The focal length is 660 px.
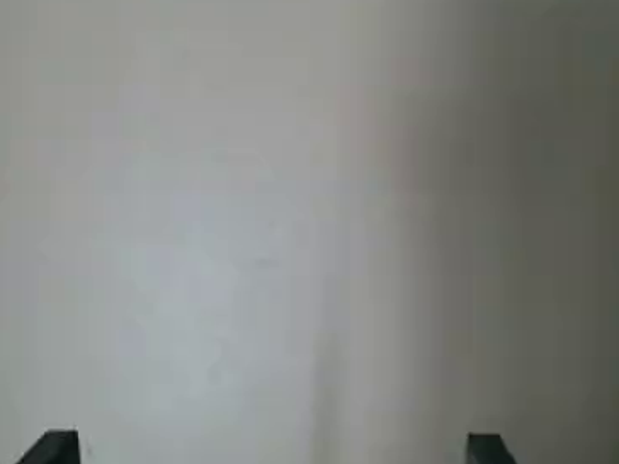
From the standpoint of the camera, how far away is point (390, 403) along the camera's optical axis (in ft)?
2.022

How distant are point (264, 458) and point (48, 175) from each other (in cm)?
32.7

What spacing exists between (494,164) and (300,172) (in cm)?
17.5

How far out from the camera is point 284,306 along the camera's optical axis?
1.989 ft

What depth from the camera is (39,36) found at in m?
0.573

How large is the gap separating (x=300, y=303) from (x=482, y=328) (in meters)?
0.170

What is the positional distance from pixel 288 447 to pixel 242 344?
0.109m

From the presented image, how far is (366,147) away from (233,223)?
0.137 meters

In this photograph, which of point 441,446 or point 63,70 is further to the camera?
point 441,446

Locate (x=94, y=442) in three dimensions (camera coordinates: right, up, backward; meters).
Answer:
(-0.201, -0.197, -0.615)

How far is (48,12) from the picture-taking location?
57.0 cm

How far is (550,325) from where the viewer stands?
0.609 metres

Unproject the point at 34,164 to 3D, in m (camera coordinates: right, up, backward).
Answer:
(-0.245, 0.061, -0.588)

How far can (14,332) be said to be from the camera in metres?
0.606

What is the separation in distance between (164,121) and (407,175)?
222mm

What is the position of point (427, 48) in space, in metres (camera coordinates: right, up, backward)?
(0.104, 0.162, -0.579)

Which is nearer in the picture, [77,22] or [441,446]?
[77,22]

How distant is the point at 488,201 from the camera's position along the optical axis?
1.960 feet

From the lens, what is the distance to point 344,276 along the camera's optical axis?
0.604 metres

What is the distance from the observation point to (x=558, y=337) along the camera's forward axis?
24.02 inches
